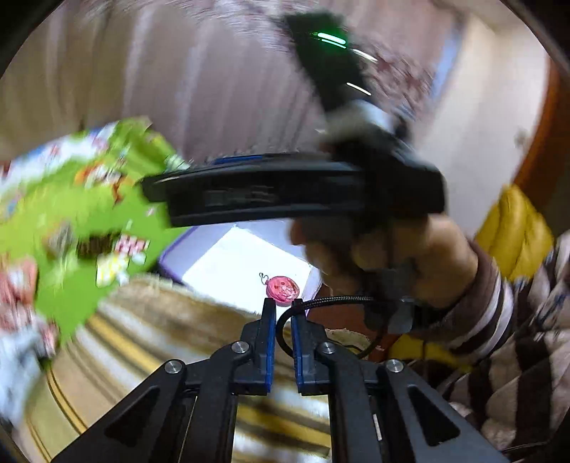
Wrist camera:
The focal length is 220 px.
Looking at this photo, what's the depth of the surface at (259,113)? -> It's 110.5 centimetres away.
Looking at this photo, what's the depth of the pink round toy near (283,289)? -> It's 45.6 centimetres away.
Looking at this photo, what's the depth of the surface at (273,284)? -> It's 46.1 centimetres away.
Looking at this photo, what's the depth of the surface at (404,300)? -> It's 13.4 centimetres away.
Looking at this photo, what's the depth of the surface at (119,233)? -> It's 30.6 centimetres away.
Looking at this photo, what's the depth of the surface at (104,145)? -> It's 47.4 centimetres away.
